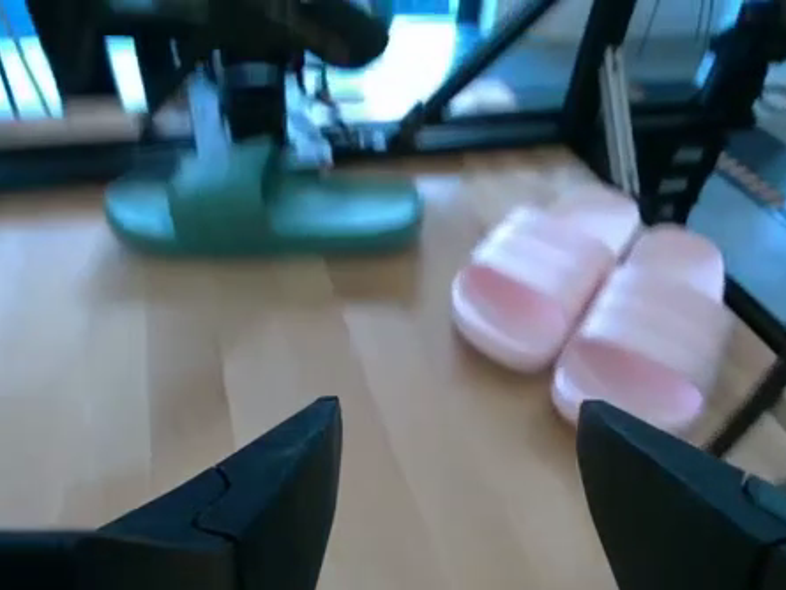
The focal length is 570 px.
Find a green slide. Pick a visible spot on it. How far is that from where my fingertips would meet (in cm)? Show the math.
Where the fingertips would meet: at (464, 424), depth: about 11.0 cm
Green slide: at (239, 205), depth: about 45.1 cm
Forward = object depth - fingertip depth = 45.1 - 11.0 = 34.1 cm
Right of the fingertips: about -14.6 cm
Down from the fingertips: about -11.2 cm
Total distance = sqrt(forward^2 + right^2 + down^2) = sqrt(34.1^2 + (-14.6)^2 + (-11.2)^2) = 38.7 cm
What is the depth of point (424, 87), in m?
0.59
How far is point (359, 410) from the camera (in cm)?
38.2
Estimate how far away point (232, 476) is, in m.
0.07
